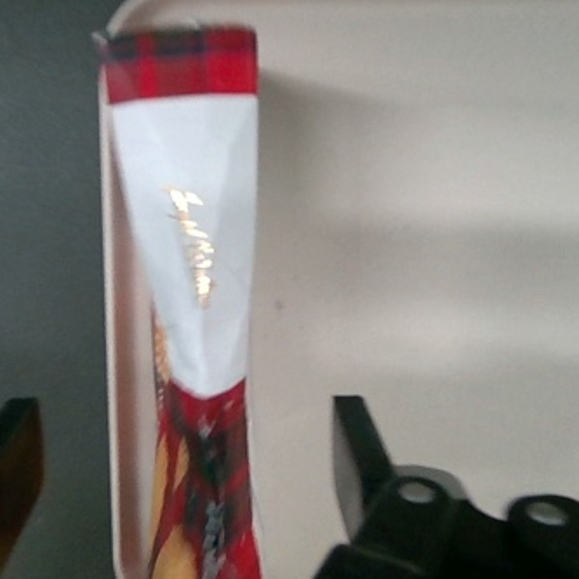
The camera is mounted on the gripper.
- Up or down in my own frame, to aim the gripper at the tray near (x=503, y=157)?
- Up.
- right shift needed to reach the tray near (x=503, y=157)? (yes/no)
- Yes.
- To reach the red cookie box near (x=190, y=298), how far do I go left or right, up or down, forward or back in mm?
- 3mm right, 28mm up, 7mm forward.
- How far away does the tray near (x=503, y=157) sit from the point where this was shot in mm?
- About 270mm.
